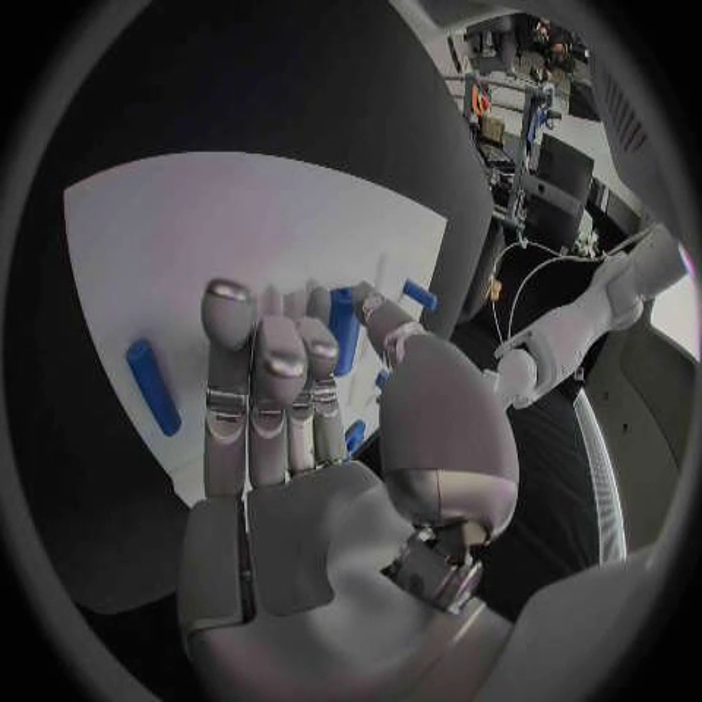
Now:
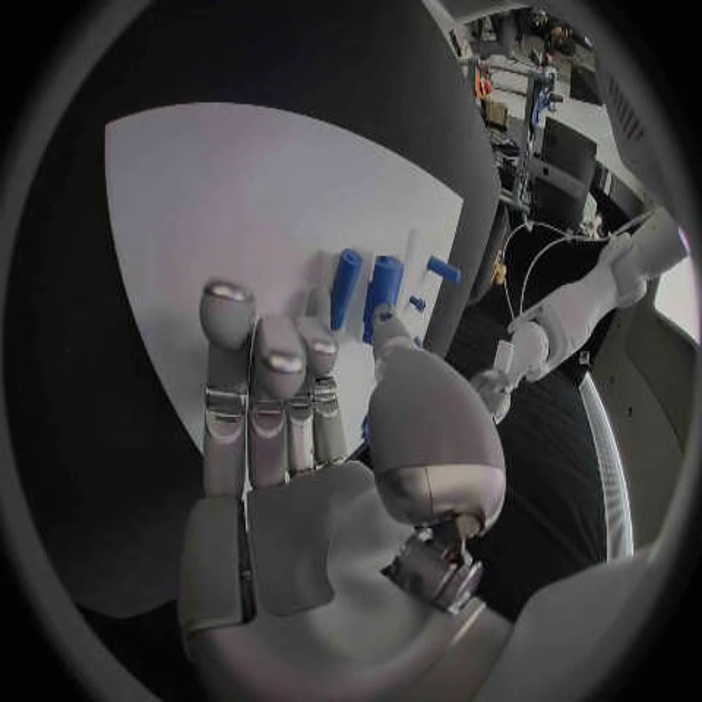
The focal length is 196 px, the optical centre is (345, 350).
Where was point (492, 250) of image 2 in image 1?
[483, 269]
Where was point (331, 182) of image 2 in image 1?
[285, 216]
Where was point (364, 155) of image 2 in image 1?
[325, 184]
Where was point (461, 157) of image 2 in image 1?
[445, 176]
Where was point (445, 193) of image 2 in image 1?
[426, 216]
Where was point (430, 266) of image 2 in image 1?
[406, 292]
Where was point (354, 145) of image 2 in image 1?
[312, 175]
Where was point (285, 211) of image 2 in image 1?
[236, 251]
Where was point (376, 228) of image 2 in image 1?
[341, 259]
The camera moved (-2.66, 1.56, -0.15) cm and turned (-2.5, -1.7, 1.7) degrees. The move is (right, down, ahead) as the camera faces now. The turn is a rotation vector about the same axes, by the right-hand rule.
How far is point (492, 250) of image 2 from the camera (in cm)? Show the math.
Same point in image 1: (483, 269)
Lens distortion: too large to triangulate
Depth by eye: about 106.1 cm
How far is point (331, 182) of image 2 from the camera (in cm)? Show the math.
Same point in image 1: (285, 216)
Lens distortion: too large to triangulate
Depth by eye: about 10.7 cm
